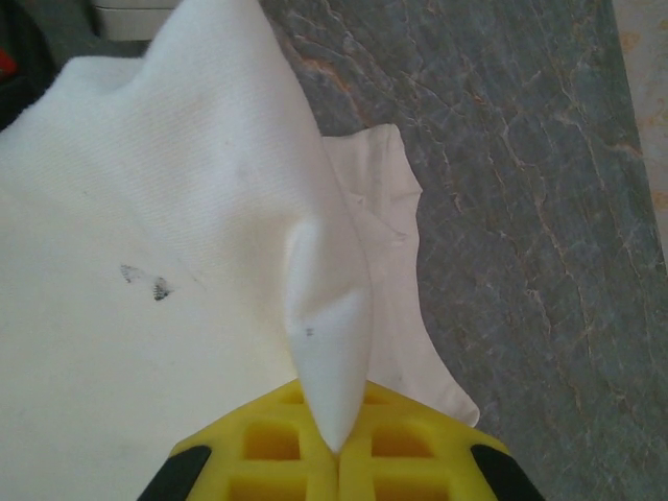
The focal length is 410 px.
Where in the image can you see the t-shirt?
(157, 209)

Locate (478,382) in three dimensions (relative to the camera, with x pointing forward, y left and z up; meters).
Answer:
(0.277, -0.096, -0.092)

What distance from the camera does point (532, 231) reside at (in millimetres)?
298

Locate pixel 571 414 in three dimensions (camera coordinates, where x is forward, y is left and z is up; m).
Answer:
(0.308, -0.178, -0.128)

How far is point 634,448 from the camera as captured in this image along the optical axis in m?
0.332

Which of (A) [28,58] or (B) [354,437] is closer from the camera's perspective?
(B) [354,437]

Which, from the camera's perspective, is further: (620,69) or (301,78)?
(620,69)

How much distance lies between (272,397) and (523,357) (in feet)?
0.859

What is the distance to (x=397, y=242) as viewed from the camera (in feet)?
0.841

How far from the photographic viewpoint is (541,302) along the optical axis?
0.982ft

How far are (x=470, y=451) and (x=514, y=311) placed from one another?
0.252 m

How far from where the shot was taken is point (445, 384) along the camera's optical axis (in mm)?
267

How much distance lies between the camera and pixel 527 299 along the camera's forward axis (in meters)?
0.295

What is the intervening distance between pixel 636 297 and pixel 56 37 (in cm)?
43.4

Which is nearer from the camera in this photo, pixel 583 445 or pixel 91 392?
pixel 91 392

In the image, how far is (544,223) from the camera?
0.302m

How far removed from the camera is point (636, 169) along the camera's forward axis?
342mm

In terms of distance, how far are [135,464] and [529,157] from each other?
0.299 meters
